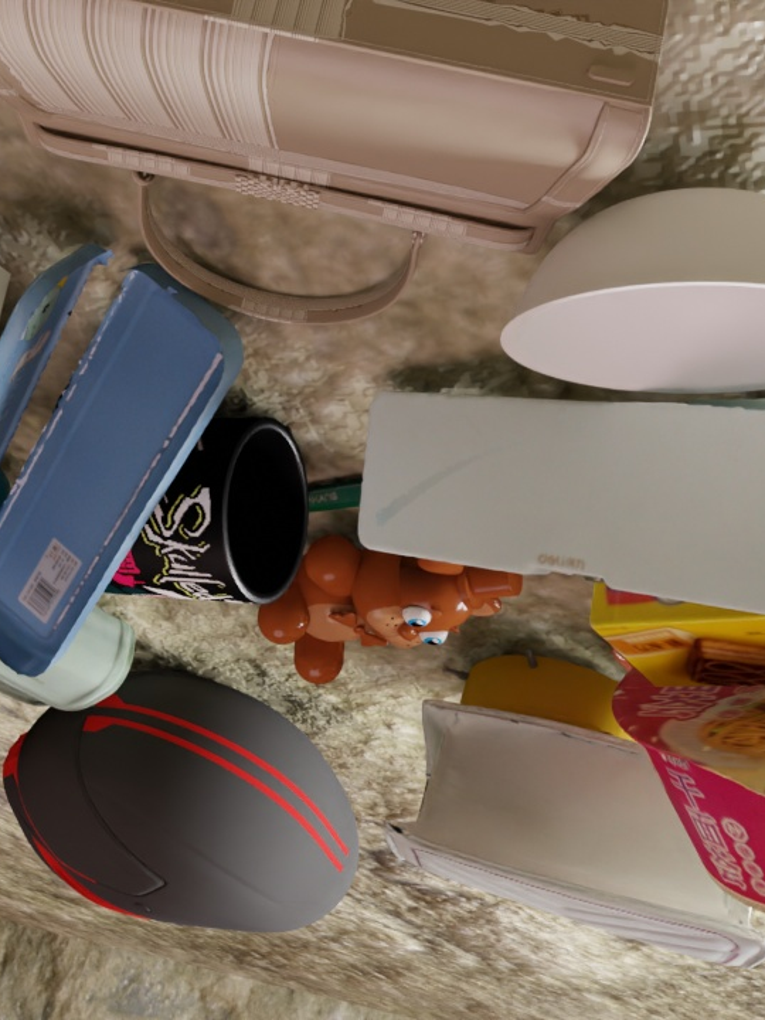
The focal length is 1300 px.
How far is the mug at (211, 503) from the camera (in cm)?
58.1
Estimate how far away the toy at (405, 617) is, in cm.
65.1
